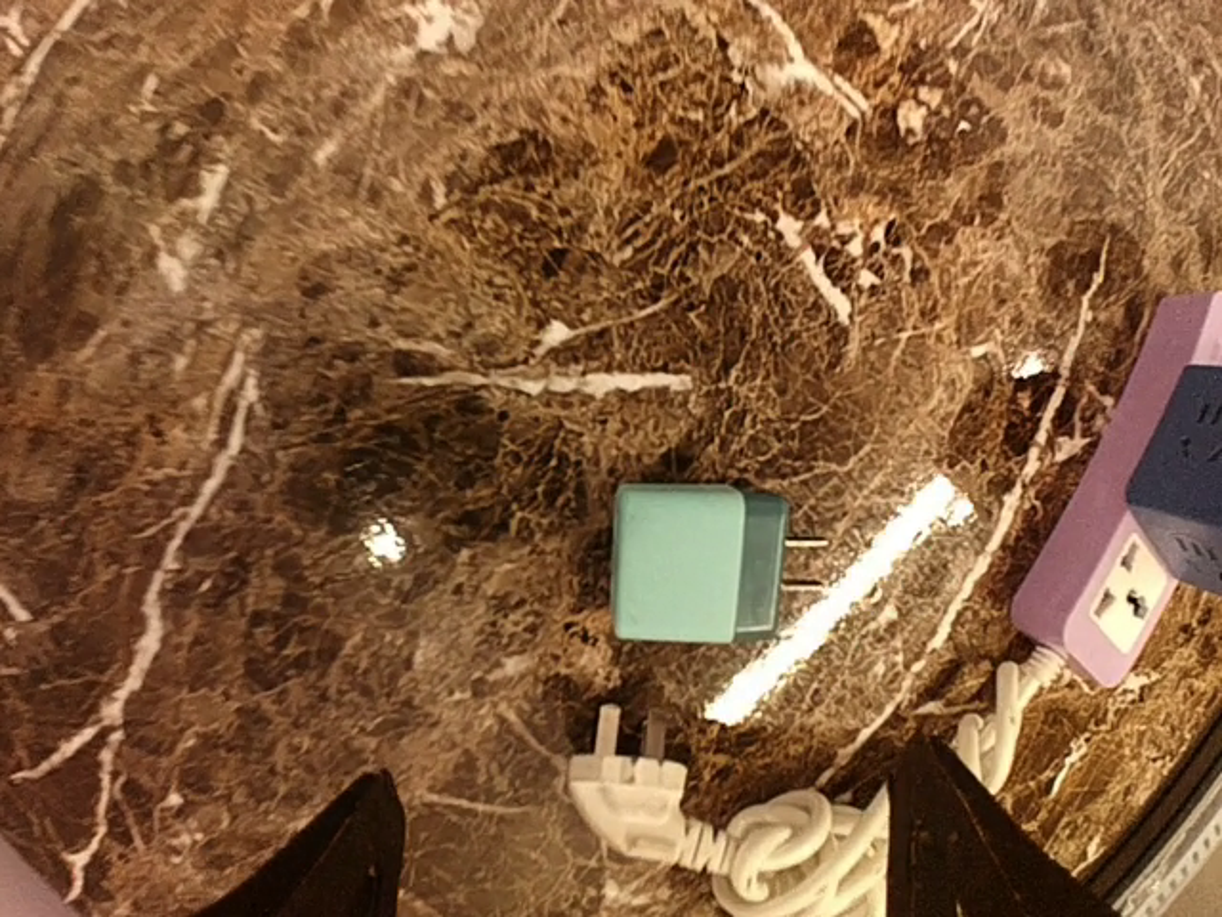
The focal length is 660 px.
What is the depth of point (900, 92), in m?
0.185
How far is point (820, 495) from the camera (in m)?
0.194
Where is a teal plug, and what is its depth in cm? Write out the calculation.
Pixel: (697, 554)
Edges: (614, 560), (782, 567)
Apparent size = √((782 − 614)² + (567 − 560)²) = 168 px
Actual size ≈ 4.5 cm
Depth = focal length × actual size / apparent size = 660 × 4.5 / 168 = 17.7 cm
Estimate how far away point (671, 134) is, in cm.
18.2
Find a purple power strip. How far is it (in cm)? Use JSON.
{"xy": [1062, 587], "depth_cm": 18.2}
